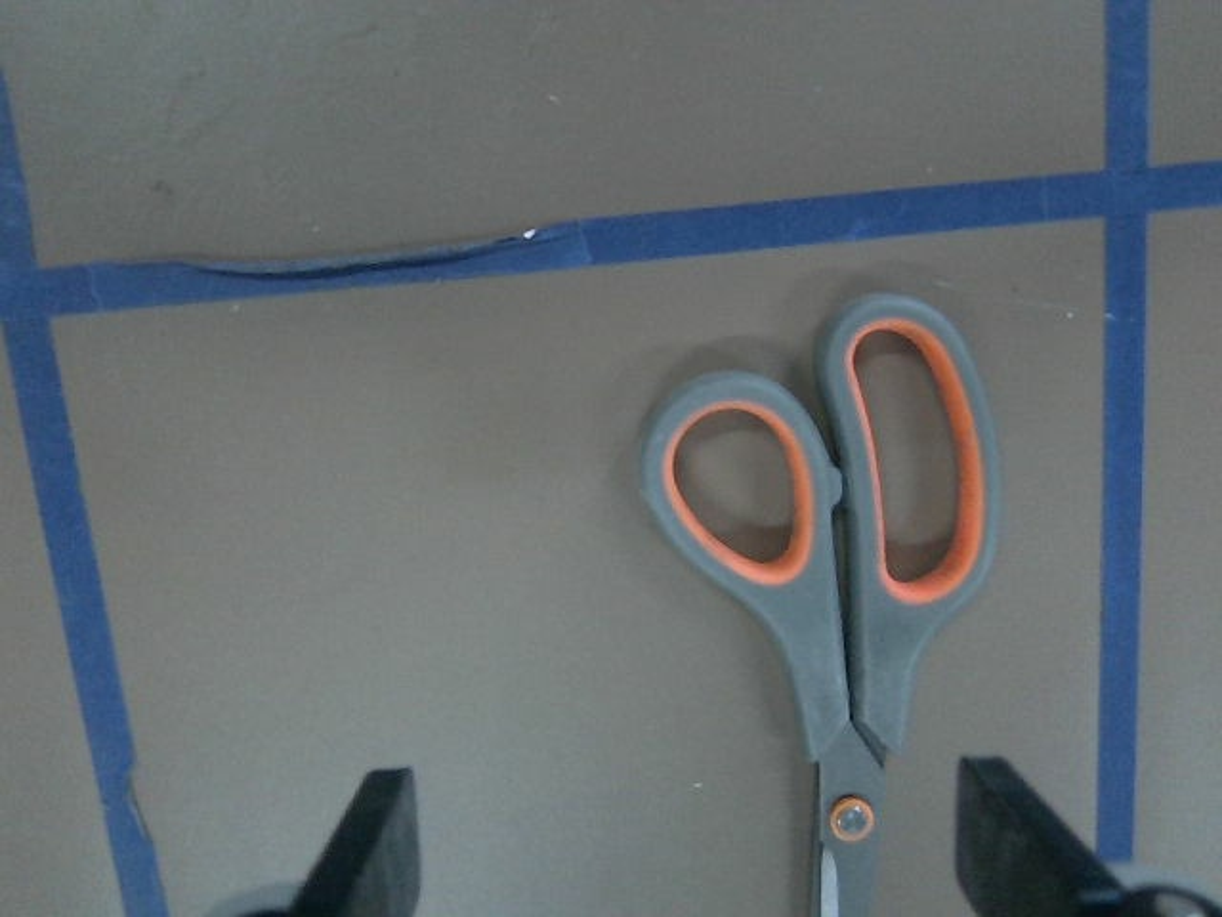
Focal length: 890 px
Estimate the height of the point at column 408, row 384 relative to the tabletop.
~0.0 cm
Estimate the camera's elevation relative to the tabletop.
~19.4 cm
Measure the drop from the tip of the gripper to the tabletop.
~4.8 cm
